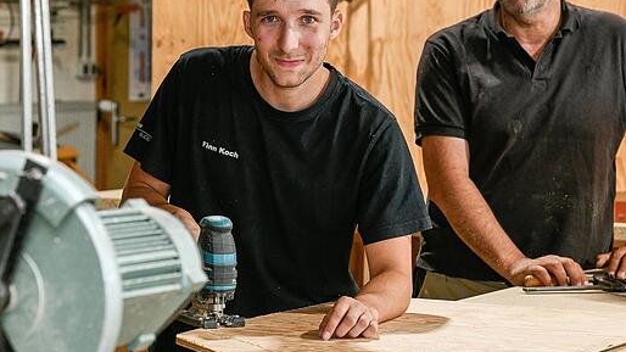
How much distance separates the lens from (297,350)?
2303 mm

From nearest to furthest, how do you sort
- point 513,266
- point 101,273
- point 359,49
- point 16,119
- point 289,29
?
point 101,273, point 289,29, point 513,266, point 359,49, point 16,119

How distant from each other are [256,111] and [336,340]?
549mm

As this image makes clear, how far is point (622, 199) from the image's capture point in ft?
15.7

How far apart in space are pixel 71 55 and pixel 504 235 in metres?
5.82

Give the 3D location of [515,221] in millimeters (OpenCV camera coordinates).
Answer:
(531, 118, 3405)

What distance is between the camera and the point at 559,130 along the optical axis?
3.38 m

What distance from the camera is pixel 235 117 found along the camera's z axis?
2688 millimetres

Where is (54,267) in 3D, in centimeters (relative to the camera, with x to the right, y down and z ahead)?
(-26, 9, 129)

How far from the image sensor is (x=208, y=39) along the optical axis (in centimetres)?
498

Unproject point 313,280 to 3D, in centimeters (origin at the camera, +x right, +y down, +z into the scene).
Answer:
(0, 22, 269)

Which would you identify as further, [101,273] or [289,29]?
[289,29]

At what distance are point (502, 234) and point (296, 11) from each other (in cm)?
97

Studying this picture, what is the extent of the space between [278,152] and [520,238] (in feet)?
3.30

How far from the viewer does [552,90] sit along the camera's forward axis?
3.37 metres

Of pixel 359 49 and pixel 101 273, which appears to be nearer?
pixel 101 273

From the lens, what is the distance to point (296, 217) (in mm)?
2648

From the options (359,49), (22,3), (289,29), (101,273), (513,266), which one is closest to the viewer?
(101,273)

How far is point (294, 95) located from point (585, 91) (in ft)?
3.46

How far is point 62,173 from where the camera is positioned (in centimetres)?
131

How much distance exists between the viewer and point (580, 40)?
3404 mm

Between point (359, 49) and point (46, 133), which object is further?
point (359, 49)

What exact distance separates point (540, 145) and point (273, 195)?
99 cm
